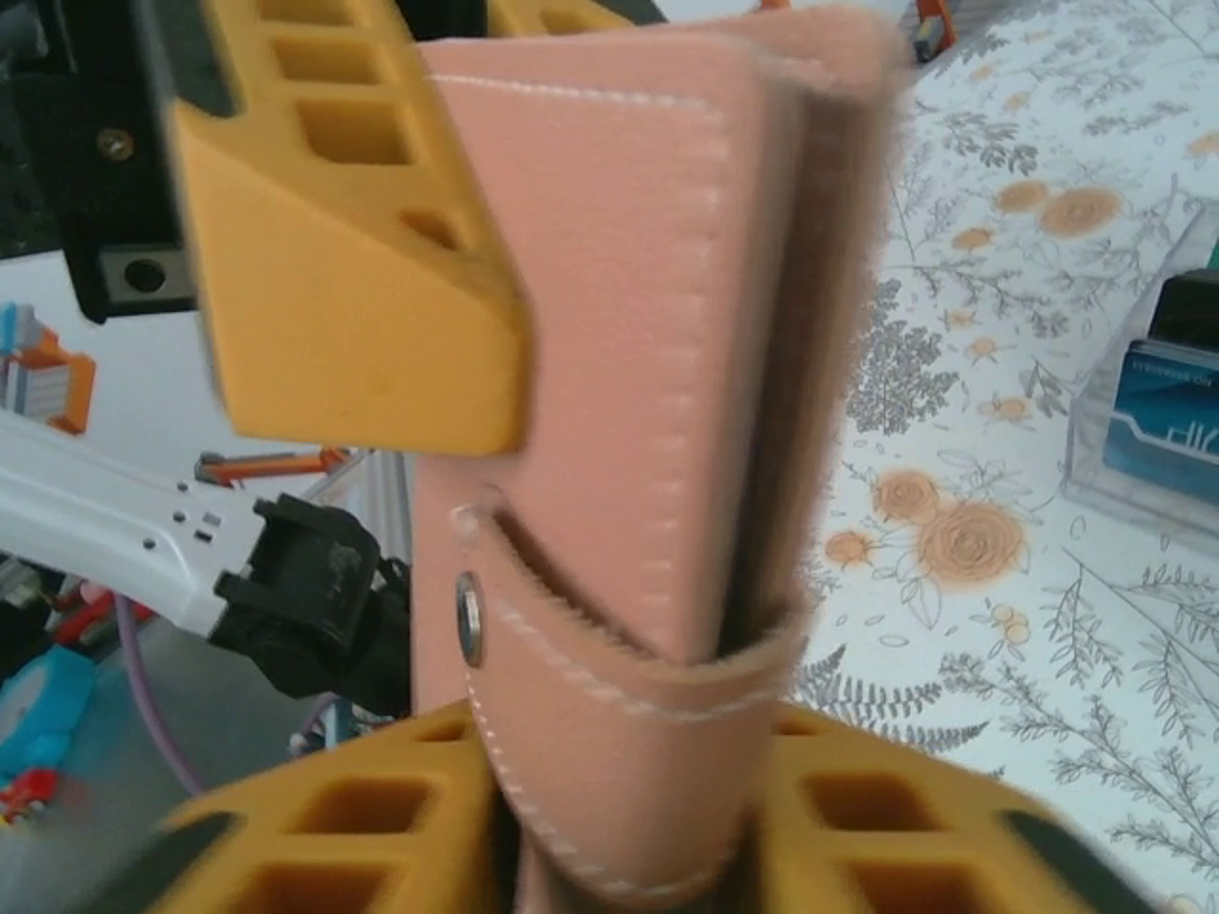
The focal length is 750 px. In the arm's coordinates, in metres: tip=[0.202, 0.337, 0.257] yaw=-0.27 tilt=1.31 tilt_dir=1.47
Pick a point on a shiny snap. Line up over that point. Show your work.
Shiny snap: at (467, 585)
Going straight down, the gripper lands: below the picture
Offset right in the picture ≈ 0.004 m
Offset up in the picture ≈ -0.001 m
Picture right, in the arm's axes = (cos(yaw), sin(yaw)) = (cos(-0.27), sin(-0.27)) = (0.964, -0.267)
Picture up, in the arm's axes = (-sin(yaw), cos(yaw)) = (0.267, 0.964)
Move = offset right · picture right + offset up · picture up = 0.004 · (0.964, -0.267) + (-0.001) · (0.267, 0.964) = (0.004, -0.002) m
Goal = tip + move = (0.202, 0.337) + (0.004, -0.002) = (0.206, 0.335) m
Distance to move = √(0.004² + (-0.002)²) = 0.004 m
Lined up before the move (within 0.02 m)? 0.004 < 0.02, so yes
